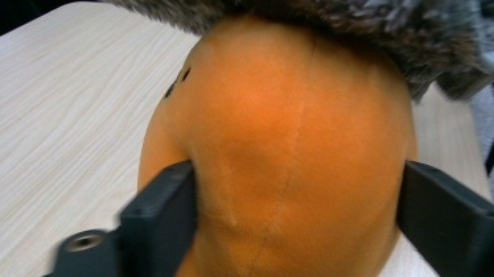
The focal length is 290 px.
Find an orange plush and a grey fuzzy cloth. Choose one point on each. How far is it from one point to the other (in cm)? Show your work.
Orange plush: at (284, 115), depth ~ 7.0 cm
Grey fuzzy cloth: at (419, 30), depth ~ 8.1 cm
Offset in the image plane ~ 4.7 cm
Depth offset = 8.1 - 7.0 = 1.1 cm
Distance = sqrt(offset in the image plane**2 + depth offset**2) = sqrt(4.7**2 + 1.1**2) = 4.8 cm
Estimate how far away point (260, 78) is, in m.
0.07
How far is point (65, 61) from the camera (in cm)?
34.3
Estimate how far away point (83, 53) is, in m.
0.35
